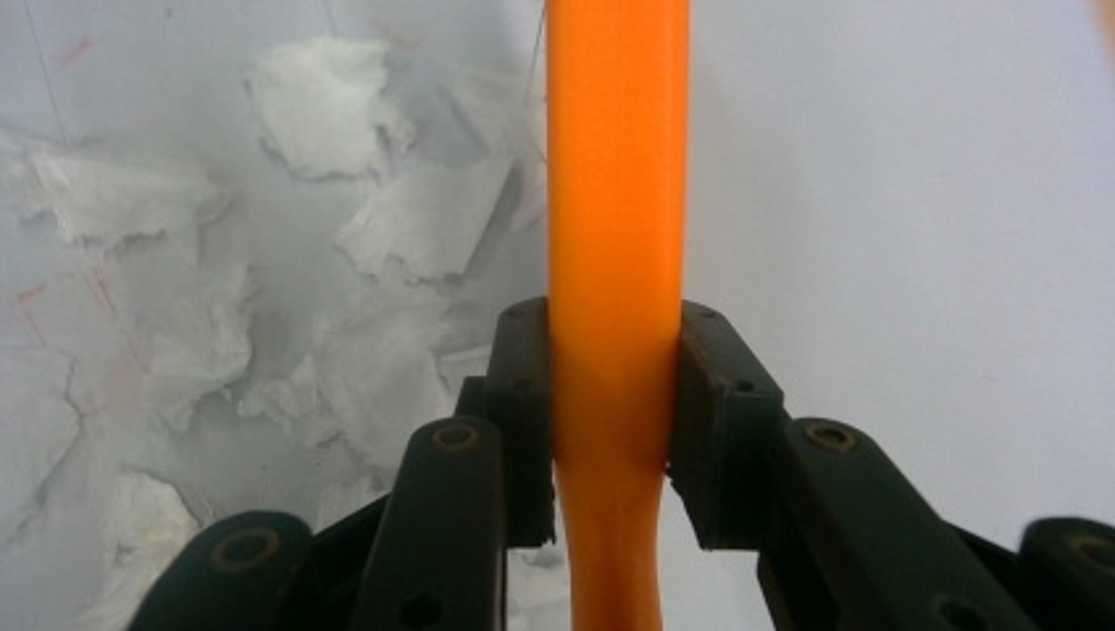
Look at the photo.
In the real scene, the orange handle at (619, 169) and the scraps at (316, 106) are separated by 15.0 cm, point to point.
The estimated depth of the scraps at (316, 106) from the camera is 19.3 cm.
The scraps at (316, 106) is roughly 4.1 cm across.
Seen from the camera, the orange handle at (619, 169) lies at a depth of 8.3 cm.
